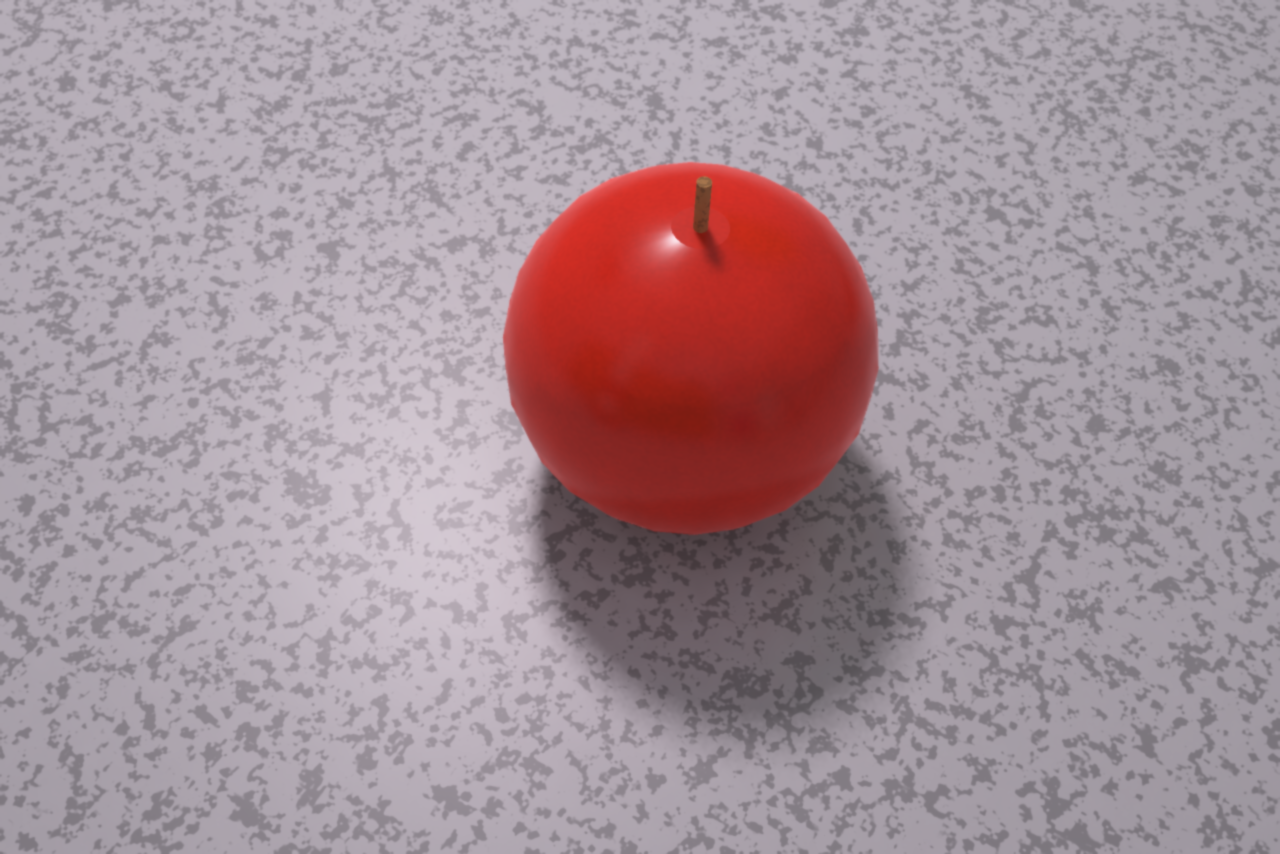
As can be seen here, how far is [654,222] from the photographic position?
231 millimetres

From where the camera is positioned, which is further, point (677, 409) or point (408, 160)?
point (408, 160)

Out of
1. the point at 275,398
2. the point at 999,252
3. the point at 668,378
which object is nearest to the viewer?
the point at 668,378

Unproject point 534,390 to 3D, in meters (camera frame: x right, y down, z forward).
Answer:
(-0.018, -0.006, 0.236)

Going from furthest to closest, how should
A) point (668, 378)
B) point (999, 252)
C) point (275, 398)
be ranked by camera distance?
1. point (999, 252)
2. point (275, 398)
3. point (668, 378)

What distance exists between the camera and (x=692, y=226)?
23.0 cm

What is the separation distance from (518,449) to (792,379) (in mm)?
73

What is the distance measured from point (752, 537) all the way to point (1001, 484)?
0.05 meters

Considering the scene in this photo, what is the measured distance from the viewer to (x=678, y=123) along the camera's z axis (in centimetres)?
33.6

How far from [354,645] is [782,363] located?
93 millimetres

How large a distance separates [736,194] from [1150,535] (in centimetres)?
10.8

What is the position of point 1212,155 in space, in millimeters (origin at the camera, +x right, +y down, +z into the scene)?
(137, -65, 334)

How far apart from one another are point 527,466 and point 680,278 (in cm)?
6.7

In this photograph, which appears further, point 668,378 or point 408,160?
point 408,160

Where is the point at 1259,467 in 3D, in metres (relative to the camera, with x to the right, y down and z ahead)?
(0.124, 0.008, 0.280)

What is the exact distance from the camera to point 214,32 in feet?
1.16

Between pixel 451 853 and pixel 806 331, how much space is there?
10.3 centimetres

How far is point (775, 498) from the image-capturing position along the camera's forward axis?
239 mm

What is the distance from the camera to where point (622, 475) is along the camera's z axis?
0.23 metres

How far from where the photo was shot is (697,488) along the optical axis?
23.1 centimetres

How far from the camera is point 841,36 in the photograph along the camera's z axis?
0.36 m

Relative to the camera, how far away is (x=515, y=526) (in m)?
0.27
